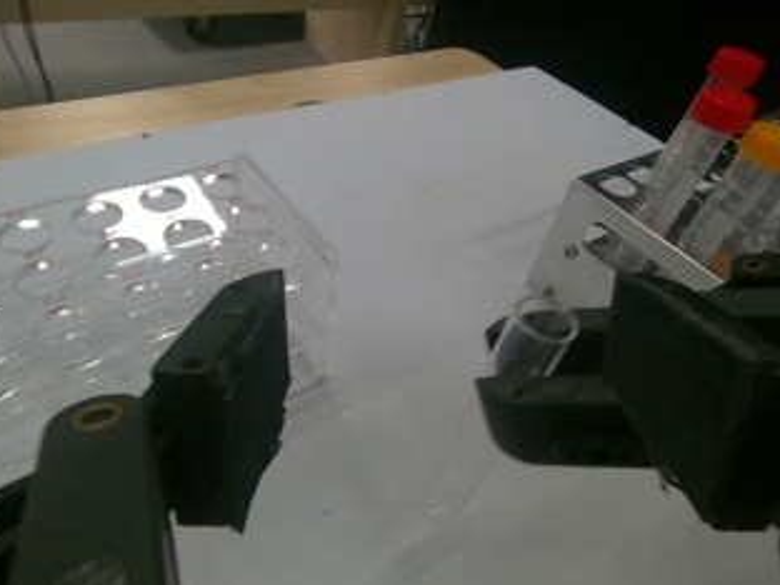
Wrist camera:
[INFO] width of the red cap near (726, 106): 2.1 centimetres.
